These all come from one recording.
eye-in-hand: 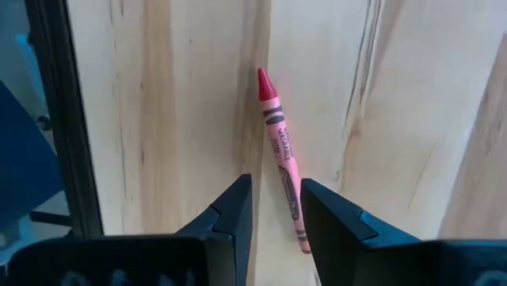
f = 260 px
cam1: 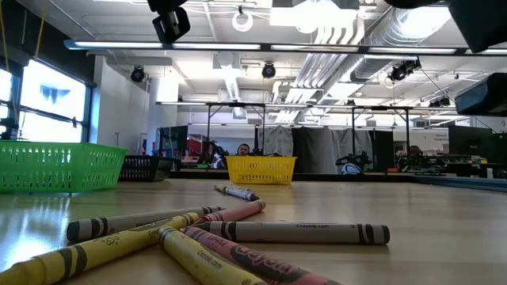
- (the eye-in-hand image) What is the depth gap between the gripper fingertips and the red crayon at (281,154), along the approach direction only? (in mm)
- 14 mm.
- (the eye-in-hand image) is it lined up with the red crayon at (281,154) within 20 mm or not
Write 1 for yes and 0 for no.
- 1
